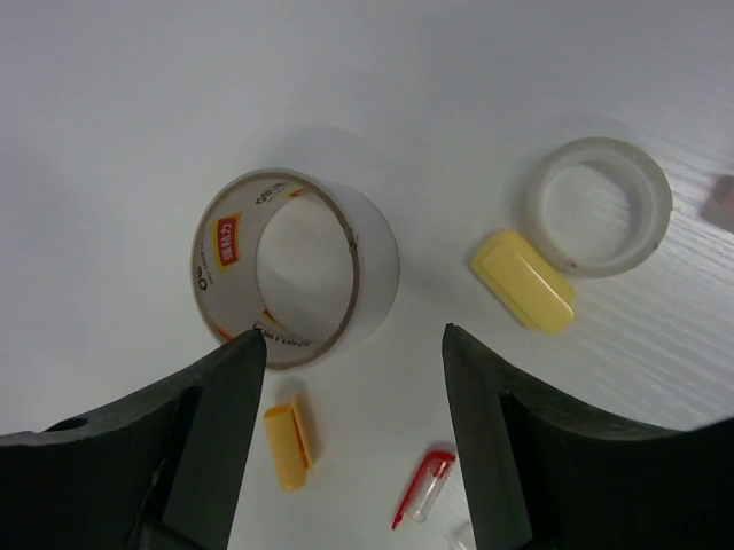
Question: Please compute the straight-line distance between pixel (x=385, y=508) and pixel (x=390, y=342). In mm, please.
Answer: 84 mm

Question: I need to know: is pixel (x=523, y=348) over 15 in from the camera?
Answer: No

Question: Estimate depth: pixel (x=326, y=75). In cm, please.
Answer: 22.3 cm

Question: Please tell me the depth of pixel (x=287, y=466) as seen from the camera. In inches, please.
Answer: 8.7 in

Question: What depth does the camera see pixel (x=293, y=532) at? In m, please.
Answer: 0.245 m

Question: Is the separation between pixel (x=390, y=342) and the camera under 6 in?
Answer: No

